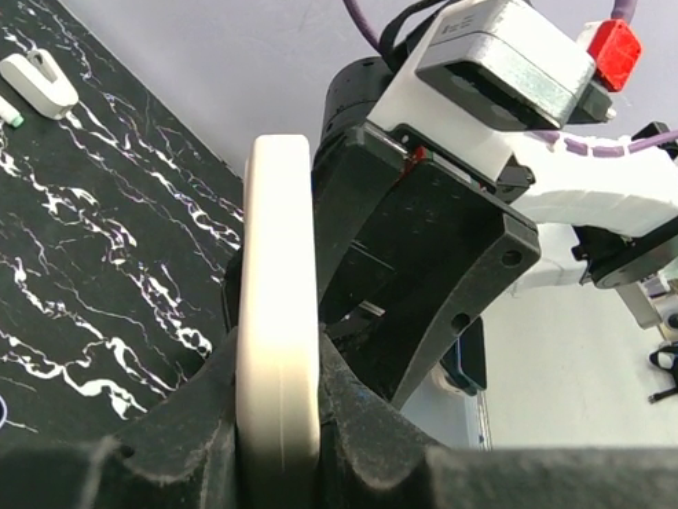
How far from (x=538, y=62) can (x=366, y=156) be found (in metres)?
0.060

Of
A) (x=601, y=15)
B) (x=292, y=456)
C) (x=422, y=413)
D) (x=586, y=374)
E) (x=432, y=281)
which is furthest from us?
(x=586, y=374)

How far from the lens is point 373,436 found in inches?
3.20

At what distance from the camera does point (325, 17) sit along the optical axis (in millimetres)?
679

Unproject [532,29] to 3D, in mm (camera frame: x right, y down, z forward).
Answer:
(58, -68, 186)

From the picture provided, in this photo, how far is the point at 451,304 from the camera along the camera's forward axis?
0.784ft

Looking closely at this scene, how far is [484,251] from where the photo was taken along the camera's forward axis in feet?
0.761

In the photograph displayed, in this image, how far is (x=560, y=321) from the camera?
2657 millimetres

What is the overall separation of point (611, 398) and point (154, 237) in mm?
2324

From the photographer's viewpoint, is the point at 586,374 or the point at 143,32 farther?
the point at 586,374

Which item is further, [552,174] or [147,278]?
[147,278]

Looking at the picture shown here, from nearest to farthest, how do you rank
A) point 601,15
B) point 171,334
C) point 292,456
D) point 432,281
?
point 292,456, point 432,281, point 171,334, point 601,15

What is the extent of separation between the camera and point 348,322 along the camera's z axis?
0.898 feet

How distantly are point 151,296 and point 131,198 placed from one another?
10.8 cm

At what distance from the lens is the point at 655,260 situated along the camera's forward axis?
1.644 feet

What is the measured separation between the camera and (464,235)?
24.2 centimetres

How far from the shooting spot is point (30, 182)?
1.605ft

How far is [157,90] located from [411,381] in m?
0.586

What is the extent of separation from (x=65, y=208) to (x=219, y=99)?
295 millimetres

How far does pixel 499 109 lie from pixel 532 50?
0.023 meters

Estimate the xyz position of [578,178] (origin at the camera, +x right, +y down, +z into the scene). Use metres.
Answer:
(0.158, -0.050, 0.408)

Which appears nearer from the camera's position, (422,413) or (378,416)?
(378,416)

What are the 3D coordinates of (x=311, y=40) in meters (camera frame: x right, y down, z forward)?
(-0.033, -0.249, 0.696)
